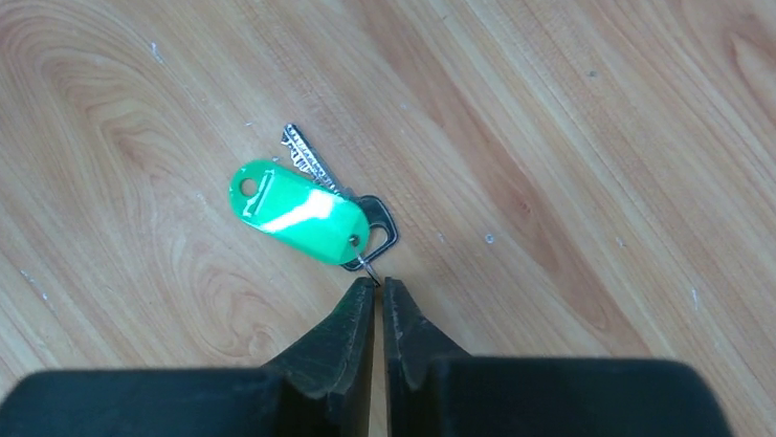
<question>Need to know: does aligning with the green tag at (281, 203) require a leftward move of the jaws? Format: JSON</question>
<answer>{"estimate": true}</answer>
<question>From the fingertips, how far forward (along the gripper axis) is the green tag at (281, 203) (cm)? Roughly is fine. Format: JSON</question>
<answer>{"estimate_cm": 2}</answer>
